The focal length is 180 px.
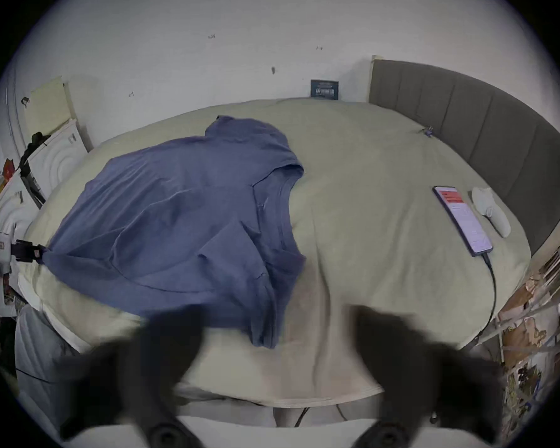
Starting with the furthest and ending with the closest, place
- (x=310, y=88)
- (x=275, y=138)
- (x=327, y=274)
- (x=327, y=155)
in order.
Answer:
(x=310, y=88), (x=275, y=138), (x=327, y=155), (x=327, y=274)

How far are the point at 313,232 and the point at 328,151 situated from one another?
21.1 cm

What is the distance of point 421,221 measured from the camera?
21.3cm

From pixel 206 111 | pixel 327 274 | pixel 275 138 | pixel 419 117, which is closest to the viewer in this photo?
pixel 327 274

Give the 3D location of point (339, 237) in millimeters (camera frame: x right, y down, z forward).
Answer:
(71, 16, 204)

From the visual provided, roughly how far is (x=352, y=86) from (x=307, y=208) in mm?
1109

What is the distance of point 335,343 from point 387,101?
0.991 meters

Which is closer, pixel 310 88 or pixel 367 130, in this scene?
pixel 367 130

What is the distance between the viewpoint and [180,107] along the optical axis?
0.867m

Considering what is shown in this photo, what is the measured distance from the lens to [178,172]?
333 millimetres

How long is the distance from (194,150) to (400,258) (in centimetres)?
46.3

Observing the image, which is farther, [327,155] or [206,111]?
[206,111]

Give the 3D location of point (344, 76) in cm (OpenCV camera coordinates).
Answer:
(39.0, -89.6, 79.7)

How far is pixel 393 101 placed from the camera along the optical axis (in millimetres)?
596

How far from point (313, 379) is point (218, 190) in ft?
0.968

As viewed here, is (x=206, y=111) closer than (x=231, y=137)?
No

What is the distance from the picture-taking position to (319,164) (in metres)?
0.307

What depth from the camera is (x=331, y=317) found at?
146mm

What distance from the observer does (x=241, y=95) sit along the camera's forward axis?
0.876 m

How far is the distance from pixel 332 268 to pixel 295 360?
99mm

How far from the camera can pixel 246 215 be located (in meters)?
0.256

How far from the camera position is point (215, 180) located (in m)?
0.312

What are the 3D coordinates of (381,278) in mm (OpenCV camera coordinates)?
(110, 59, 167)
